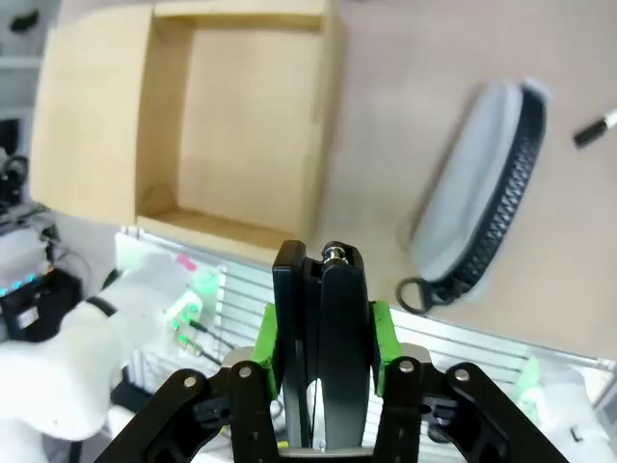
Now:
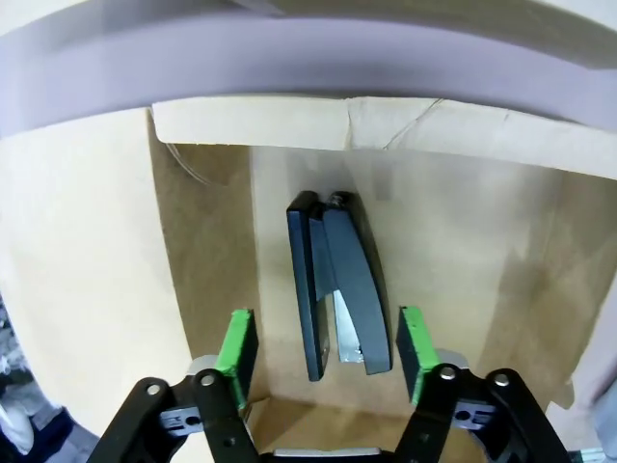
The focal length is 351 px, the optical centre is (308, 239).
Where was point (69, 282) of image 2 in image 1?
[91, 82]
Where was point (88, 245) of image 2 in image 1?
[111, 59]
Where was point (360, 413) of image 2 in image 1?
[229, 219]
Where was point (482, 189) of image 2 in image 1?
[301, 65]
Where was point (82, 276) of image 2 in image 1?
[100, 77]
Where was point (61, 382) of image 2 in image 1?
[50, 166]
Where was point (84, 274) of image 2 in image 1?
[102, 75]
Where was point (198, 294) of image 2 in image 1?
[151, 87]
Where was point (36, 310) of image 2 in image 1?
[58, 110]
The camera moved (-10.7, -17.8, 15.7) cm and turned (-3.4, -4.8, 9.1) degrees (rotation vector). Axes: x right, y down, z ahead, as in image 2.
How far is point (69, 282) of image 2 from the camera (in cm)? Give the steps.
Match in image 1: (91, 82)
Lens distortion: too large to triangulate
Depth ≈ 16.4 cm
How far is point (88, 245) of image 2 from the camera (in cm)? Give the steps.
Match in image 1: (111, 59)
Lens distortion: too large to triangulate
Depth ≈ 14.7 cm
